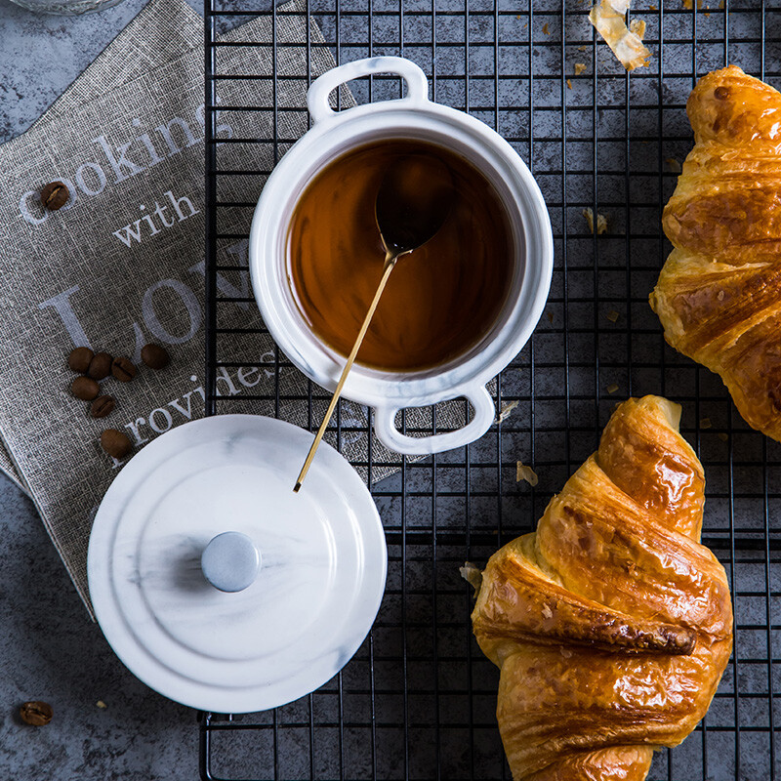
How far is the spoon handle seen at <348, 367> from me, looking through this camera?
Estimated at 39.7 centimeters.
How far is the bowl handle seen at <365, 70> from me, looking through this camera?
Estimated at 39.0 centimeters.
How far is the gold spoon from me, looking through this camera?
Estimated at 40.6 centimeters.
How far is the white ceramic bowl seen at <519, 218> from me, looking through this camera?
Estimated at 39.7 centimeters.
How far is the ceramic lid from me, looking through this camera?
Estimated at 40.8 centimeters.
How far is the coffee in bowl seen at <420, 279> from me, looking through this camera?
Estimated at 41.0 centimeters.
Estimate, in the real 3D scene, the distance from the ceramic lid seen at <246, 561> to the spoon handle seen at <348, 367>.
Best guess: 7.6 centimeters.
